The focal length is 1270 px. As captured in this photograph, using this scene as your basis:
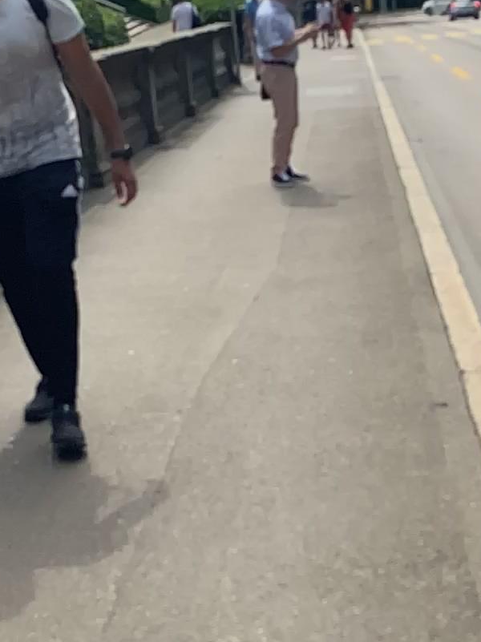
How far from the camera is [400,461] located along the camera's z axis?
3933 mm

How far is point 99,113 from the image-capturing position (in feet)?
13.9

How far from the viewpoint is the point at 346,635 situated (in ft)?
9.67

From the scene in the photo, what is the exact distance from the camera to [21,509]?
3791 millimetres

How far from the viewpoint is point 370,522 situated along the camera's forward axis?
11.6 ft

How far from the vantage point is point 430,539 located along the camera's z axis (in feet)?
11.1

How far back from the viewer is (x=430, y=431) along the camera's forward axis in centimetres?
416

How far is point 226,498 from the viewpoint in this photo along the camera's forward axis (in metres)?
3.78
